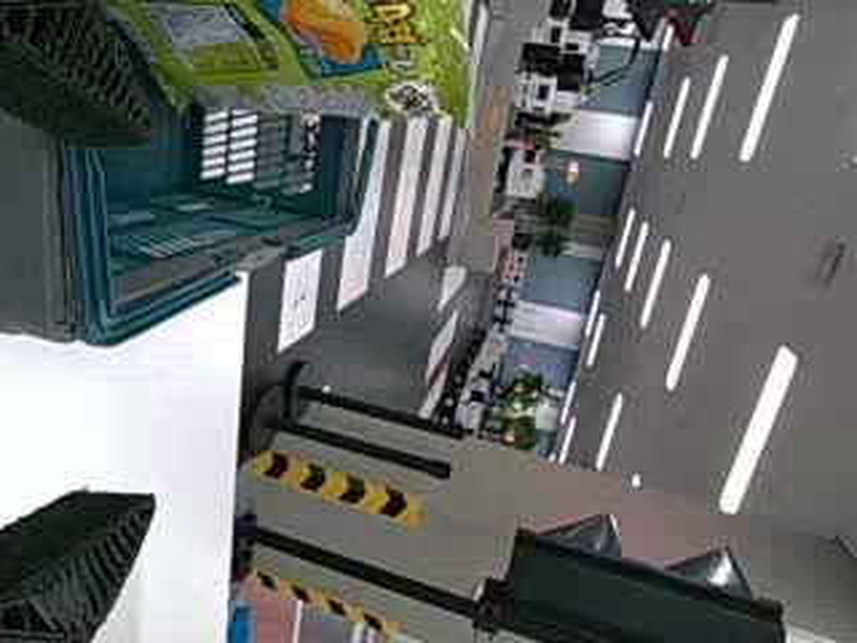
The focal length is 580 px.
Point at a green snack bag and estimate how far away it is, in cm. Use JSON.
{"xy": [360, 60], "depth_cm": 34.0}
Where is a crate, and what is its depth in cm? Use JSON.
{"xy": [81, 239], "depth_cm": 19.1}
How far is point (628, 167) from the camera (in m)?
13.338
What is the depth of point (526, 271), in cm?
1447.7
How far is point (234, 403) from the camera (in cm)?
68.7
